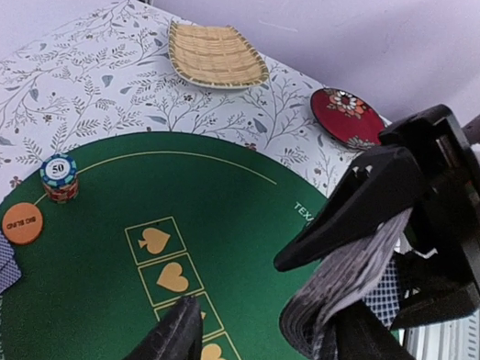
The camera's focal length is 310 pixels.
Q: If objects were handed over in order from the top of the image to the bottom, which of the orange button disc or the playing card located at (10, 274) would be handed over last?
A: the playing card
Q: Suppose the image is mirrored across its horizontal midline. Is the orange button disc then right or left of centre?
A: left
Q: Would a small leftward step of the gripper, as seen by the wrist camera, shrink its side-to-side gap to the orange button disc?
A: yes
